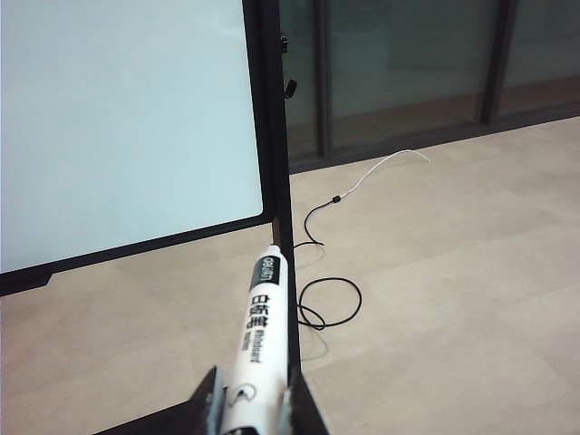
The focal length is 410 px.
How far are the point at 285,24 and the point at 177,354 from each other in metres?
1.48

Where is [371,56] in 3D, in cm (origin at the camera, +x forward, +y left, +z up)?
(208.2, -38.2, 80.3)

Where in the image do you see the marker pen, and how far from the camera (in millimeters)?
[258, 339], 103 millimeters

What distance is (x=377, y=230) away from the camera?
1.72m

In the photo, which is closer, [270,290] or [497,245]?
[270,290]

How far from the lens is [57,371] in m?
1.20

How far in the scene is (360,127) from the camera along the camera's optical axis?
227.7 cm

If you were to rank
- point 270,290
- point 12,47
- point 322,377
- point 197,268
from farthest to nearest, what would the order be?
point 197,268, point 322,377, point 12,47, point 270,290

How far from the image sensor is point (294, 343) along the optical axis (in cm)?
72.0

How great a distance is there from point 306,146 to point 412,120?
2.107ft

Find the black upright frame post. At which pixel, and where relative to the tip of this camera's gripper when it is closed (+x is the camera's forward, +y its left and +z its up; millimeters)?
[271, 135], offset (416, 21, 137)

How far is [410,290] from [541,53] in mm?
1855

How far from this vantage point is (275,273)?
0.13m

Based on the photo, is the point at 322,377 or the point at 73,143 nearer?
the point at 73,143

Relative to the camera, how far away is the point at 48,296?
148.9 cm

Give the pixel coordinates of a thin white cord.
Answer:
(381,162)

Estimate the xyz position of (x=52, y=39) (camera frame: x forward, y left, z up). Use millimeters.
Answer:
(397, 234, 170)

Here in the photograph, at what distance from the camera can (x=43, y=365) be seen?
122.2cm

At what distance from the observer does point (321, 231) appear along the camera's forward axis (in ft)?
5.72

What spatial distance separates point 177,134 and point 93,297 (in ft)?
3.96
